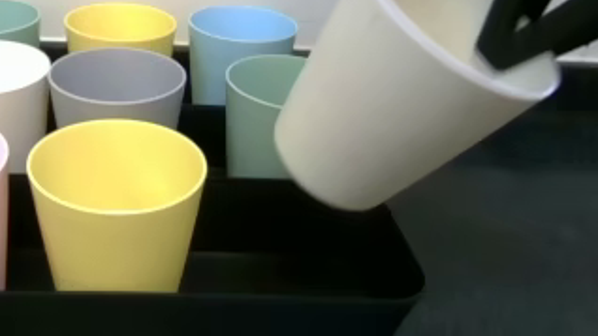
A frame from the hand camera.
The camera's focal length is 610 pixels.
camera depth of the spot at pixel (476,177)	0.473 m
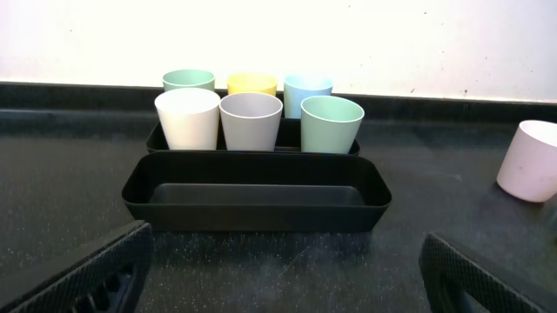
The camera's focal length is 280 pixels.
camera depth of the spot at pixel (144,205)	0.253 m
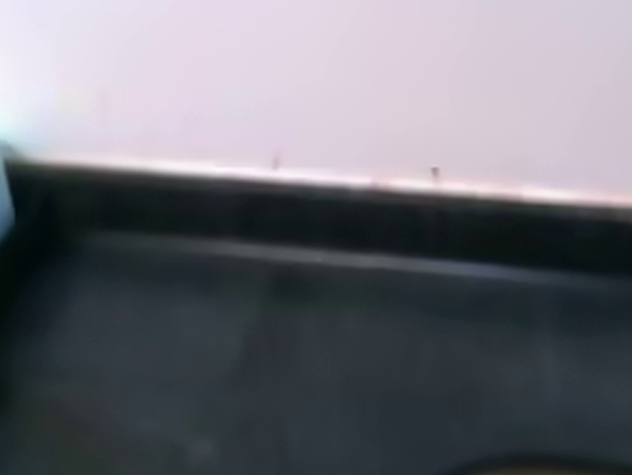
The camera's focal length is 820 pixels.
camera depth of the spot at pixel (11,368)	0.474 m
